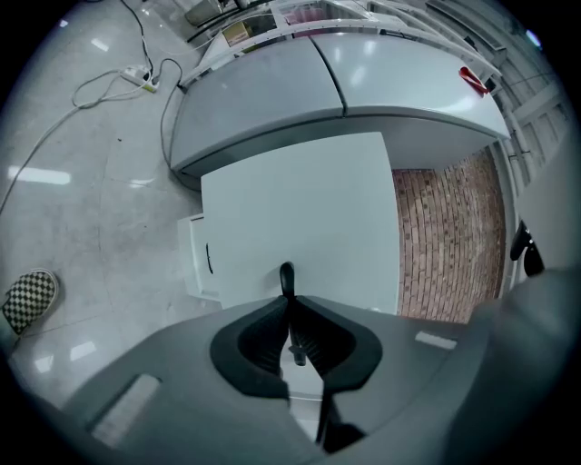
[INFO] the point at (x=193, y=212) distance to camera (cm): 54.3
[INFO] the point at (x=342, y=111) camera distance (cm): 29.0
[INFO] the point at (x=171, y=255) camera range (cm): 42.9
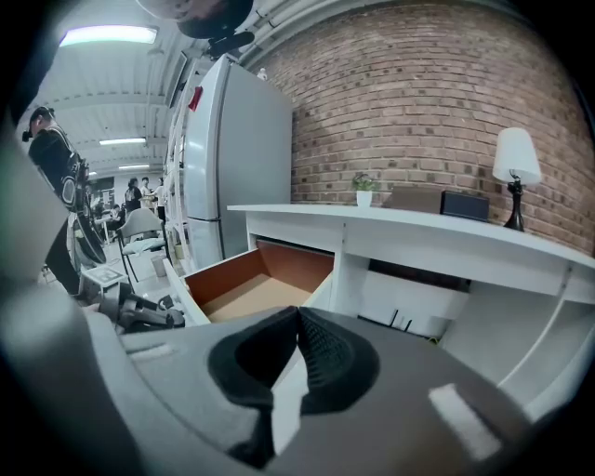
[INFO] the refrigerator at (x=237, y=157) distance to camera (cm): 57.3
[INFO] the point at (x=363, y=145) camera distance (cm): 65.1
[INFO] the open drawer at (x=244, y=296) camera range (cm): 37.3
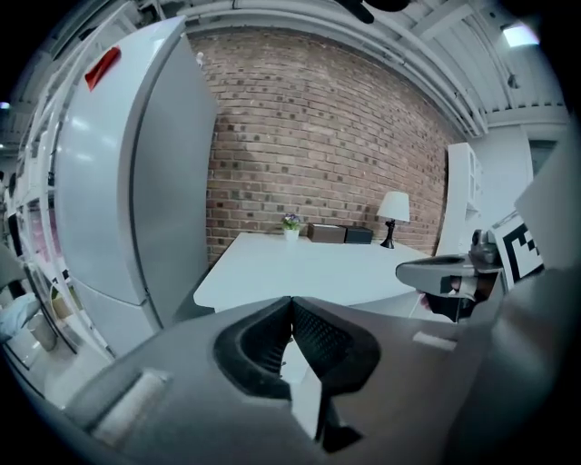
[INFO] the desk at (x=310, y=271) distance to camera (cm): 44.5
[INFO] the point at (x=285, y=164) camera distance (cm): 77.6
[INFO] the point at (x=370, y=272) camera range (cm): 46.3
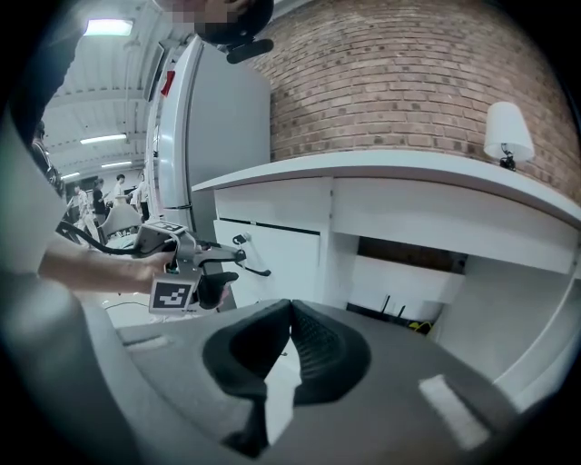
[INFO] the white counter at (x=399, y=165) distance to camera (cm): 8.1
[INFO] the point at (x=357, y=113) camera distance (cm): 52.3
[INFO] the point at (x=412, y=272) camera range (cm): 51.0
